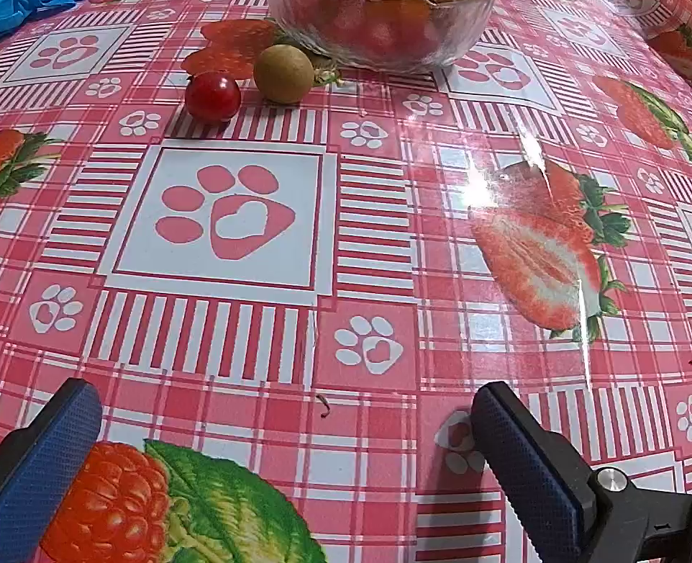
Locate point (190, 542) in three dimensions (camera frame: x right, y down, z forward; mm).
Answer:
(-35, 64, 90)

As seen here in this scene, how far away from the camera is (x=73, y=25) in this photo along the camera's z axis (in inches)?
8.81

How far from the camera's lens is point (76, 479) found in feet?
0.303

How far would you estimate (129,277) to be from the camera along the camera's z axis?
0.128 meters

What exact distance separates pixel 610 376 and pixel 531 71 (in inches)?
7.42

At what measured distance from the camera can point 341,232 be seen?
5.78 inches

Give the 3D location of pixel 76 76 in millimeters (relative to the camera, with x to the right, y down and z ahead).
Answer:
(-141, -109, 186)

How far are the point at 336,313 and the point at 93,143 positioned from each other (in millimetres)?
126

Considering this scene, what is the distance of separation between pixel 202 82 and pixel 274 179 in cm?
5.2

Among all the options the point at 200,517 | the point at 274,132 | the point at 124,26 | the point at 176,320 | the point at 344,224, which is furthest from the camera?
the point at 124,26

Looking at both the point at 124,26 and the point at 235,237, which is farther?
the point at 124,26

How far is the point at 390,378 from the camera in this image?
0.121 meters

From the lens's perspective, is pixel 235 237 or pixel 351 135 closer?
pixel 235 237

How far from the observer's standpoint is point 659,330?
0.140 m

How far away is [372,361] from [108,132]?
0.474 feet

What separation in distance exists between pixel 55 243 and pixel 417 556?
15.0 cm

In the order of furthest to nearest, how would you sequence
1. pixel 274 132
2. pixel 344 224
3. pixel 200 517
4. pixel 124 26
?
pixel 124 26 > pixel 274 132 > pixel 344 224 > pixel 200 517

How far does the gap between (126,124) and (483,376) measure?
0.171 m

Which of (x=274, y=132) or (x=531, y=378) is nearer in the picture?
(x=531, y=378)

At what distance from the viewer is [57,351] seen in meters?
0.111

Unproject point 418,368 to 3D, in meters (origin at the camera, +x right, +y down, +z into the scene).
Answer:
(0.021, 0.025, 0.123)

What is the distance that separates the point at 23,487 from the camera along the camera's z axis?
62 mm

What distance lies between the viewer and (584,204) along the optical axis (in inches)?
6.74
